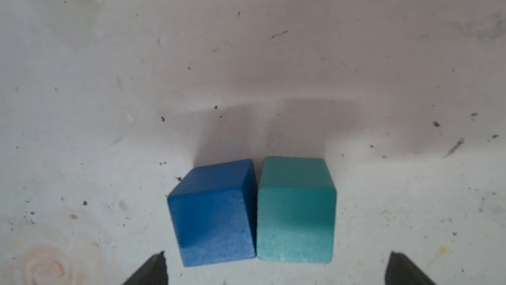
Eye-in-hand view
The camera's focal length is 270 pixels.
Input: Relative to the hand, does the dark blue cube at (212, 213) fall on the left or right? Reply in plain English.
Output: The dark blue cube at (212, 213) lies to the gripper's left.
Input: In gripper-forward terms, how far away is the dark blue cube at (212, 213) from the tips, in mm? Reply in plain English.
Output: Moving straight along its axis, the tool tip reaches the level of the dark blue cube at (212, 213) after 14mm.
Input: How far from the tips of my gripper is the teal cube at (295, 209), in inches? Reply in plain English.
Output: Measured at the fingertips, my distance to the teal cube at (295, 209) is 0.8in.
